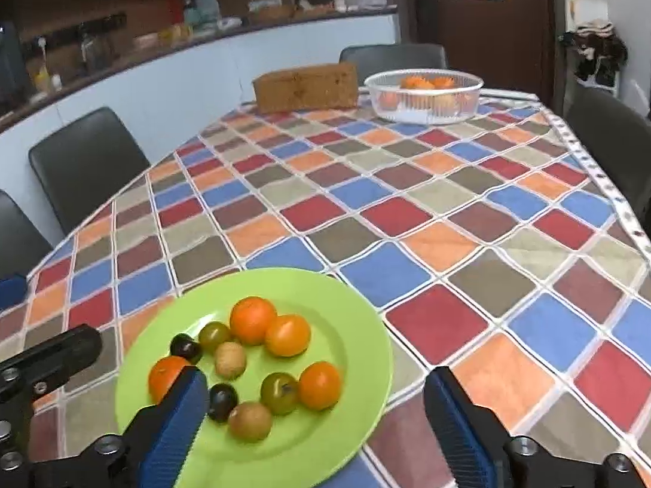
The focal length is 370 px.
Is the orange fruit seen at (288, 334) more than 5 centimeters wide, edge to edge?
No

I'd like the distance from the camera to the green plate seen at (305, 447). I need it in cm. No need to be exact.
22 centimeters

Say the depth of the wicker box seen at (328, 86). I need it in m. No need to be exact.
0.81 meters

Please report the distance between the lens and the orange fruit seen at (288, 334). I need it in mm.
275 millimeters

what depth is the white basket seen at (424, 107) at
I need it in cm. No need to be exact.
67 centimeters

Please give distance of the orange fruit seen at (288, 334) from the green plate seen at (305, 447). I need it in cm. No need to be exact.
9 centimeters

